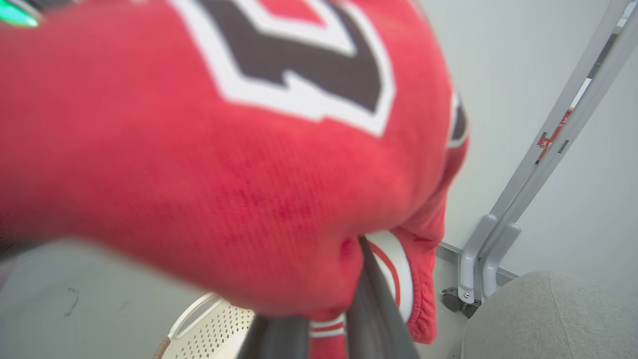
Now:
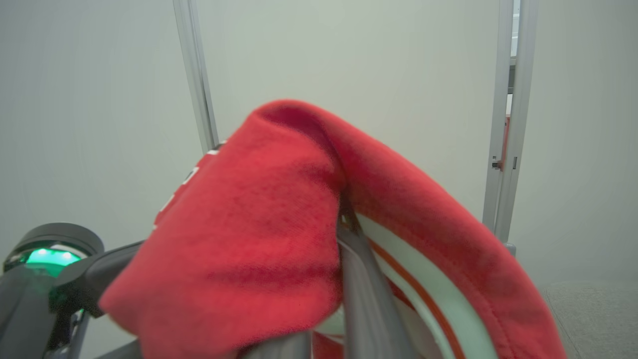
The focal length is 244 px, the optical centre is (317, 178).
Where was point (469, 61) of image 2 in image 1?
[570, 11]
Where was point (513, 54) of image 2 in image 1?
[621, 23]
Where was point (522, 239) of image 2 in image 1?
[530, 225]
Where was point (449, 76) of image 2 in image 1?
[539, 23]
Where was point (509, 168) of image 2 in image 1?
[554, 150]
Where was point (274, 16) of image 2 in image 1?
out of view
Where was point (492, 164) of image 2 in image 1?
[539, 141]
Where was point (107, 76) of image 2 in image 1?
out of view
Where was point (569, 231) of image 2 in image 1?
[581, 232]
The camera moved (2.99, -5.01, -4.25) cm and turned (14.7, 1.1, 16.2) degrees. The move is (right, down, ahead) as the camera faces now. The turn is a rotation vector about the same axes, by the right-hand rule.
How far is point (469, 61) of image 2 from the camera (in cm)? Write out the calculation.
Match in image 1: (570, 11)
Lens distortion: too large to triangulate
Depth ~ 63.5 cm
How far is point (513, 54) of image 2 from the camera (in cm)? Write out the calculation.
Match in image 1: (621, 23)
Lens distortion: too large to triangulate
Depth ~ 60.2 cm
